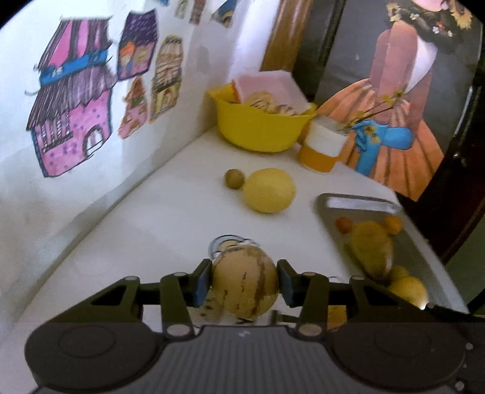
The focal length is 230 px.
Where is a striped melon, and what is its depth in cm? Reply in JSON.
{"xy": [245, 275], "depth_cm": 12.3}
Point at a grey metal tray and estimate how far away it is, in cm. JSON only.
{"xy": [413, 253], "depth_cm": 28.5}
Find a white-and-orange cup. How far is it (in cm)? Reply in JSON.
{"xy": [322, 145], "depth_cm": 39.3}
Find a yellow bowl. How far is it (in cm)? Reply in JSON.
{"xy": [251, 129], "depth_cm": 36.6}
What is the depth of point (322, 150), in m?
0.399
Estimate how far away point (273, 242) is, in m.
0.245
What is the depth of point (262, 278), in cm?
12.3
